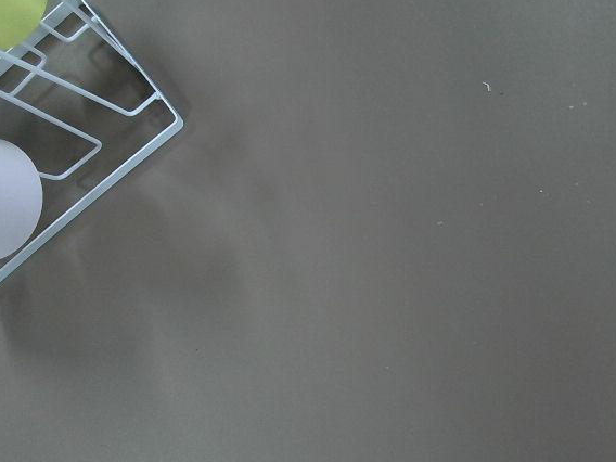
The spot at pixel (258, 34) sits fifteen inches from the camera.
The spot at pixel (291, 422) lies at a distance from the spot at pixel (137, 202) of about eight inches.
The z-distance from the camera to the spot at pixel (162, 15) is sixteen inches.
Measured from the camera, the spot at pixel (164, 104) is fifteen inches away.
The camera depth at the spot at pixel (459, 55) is fifteen inches.
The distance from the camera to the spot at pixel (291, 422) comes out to fourteen inches.
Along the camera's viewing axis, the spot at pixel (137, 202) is fifteen inches out.
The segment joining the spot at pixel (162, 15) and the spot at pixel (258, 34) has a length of three inches.
